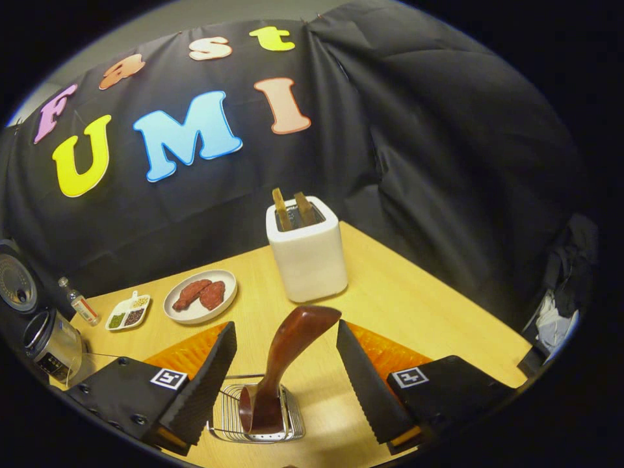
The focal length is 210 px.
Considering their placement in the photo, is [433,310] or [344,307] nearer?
[433,310]

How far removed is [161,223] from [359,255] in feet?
2.22

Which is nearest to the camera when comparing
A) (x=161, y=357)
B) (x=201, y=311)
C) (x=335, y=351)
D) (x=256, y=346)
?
(x=161, y=357)

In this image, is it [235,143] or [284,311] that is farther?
[235,143]

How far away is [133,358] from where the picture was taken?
234 mm

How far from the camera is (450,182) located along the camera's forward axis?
595mm

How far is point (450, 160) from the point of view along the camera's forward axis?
562 millimetres

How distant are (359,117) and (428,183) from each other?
1.426 feet

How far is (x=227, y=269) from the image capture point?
0.56 m

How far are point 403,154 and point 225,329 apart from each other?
0.85m

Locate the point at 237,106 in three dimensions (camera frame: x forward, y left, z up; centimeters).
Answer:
(62.7, 26.7, 56.5)

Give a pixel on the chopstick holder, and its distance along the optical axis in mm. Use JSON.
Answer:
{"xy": [308, 260], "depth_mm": 326}

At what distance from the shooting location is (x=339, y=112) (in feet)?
2.51

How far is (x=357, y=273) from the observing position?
0.42 m

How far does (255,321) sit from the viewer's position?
35.1 cm

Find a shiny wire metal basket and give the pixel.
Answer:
(294, 422)

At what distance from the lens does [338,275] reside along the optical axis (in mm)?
353

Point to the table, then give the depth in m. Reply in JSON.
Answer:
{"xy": [421, 312], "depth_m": 0.286}

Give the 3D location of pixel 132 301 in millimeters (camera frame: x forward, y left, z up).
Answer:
(427, 544, -240)

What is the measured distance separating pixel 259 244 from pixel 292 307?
48.3cm
